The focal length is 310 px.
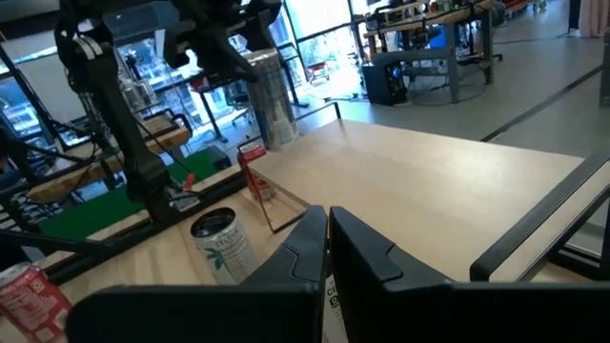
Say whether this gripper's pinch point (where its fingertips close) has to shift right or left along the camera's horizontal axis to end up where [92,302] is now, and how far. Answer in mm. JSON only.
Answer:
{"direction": "left", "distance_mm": 34}

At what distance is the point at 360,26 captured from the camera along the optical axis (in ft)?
13.100

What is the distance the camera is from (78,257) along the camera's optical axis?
0.633 meters

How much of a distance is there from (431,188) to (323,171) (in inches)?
4.83

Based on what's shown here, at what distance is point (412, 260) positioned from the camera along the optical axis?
67mm

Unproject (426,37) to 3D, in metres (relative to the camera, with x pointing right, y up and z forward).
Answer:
(1.372, 1.453, 3.404)

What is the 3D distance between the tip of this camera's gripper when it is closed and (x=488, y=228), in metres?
0.165

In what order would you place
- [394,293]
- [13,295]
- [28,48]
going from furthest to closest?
[28,48], [13,295], [394,293]

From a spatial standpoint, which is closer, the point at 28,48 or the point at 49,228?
the point at 49,228

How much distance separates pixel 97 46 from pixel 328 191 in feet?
1.740

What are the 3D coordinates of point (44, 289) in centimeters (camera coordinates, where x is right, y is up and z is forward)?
(-39.2, -18.3, 46.3)

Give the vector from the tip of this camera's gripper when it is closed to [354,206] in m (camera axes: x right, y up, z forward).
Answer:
(0.036, -0.016, 0.174)

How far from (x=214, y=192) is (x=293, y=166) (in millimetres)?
413

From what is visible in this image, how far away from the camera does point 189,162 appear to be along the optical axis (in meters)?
1.713

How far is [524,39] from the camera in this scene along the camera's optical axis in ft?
14.196

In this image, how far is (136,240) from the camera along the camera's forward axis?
635 millimetres

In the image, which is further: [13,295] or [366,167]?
[13,295]

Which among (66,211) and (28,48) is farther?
(28,48)

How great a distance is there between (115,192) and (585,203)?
154.5cm

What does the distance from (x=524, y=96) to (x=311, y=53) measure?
9.008ft

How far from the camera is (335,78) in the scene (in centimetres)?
468.1

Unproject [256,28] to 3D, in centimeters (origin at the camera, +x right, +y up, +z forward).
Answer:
(-6.1, 18.6, 40.7)

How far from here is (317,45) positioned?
444.8 centimetres

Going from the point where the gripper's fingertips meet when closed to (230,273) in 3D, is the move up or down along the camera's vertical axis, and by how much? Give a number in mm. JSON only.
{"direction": "down", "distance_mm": 100}

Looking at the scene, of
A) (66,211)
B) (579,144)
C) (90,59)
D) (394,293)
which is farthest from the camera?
(579,144)

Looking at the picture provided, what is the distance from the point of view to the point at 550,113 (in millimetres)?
2374

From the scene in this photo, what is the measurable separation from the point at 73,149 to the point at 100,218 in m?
0.549
